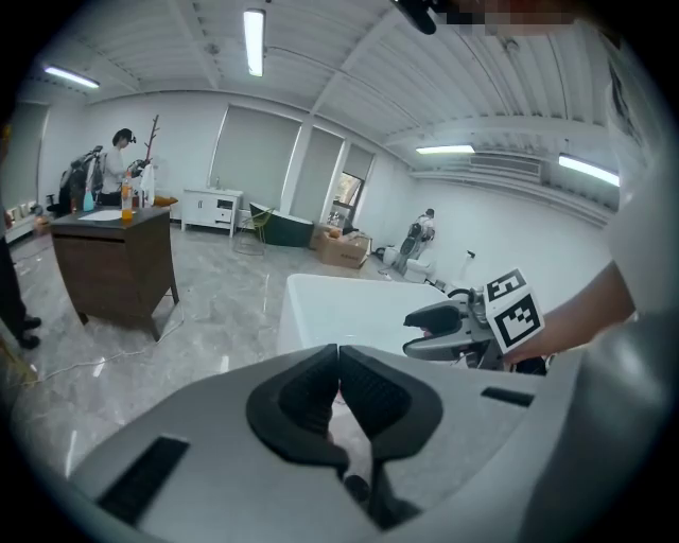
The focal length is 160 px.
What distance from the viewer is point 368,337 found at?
1277mm

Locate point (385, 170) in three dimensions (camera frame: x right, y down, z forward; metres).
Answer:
(1.245, -2.704, 3.825)

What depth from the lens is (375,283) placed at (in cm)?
124.3

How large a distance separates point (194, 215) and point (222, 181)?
38.10 inches

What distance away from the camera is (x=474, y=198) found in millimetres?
2766

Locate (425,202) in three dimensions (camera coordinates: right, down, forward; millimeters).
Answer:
(2380, -1879, 3903)

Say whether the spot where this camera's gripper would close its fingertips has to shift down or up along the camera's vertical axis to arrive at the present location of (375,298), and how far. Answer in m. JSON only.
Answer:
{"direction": "down", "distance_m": 0.171}

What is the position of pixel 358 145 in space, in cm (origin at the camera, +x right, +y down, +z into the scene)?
(45.7, -307.0, 334.9)

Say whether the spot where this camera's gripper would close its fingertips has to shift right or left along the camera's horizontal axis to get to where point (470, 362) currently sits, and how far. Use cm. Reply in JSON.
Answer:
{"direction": "right", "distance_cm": 18.3}

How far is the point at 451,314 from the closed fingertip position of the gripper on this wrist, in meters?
0.22

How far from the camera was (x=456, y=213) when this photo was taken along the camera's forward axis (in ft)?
10.39

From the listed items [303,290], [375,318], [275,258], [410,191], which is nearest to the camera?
[303,290]

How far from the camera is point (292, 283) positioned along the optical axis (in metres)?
0.83

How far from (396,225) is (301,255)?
10.620 ft

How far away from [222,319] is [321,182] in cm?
353.1

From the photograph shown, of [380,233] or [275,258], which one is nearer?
[275,258]

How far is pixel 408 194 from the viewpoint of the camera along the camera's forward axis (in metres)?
4.39

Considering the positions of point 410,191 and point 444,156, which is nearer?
point 444,156

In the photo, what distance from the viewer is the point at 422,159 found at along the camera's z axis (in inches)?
133.33

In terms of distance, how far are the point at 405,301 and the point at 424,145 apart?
11.764 feet

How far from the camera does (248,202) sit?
3081mm

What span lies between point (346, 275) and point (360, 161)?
2991 millimetres

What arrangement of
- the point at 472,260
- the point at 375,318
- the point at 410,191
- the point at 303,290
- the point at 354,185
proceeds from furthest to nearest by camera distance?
the point at 410,191
the point at 354,185
the point at 472,260
the point at 375,318
the point at 303,290

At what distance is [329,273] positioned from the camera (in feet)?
8.55

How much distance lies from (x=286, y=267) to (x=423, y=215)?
10.798ft

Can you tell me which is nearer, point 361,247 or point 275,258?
point 275,258

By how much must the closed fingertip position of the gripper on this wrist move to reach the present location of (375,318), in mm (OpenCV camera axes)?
(285, 350, 1163)
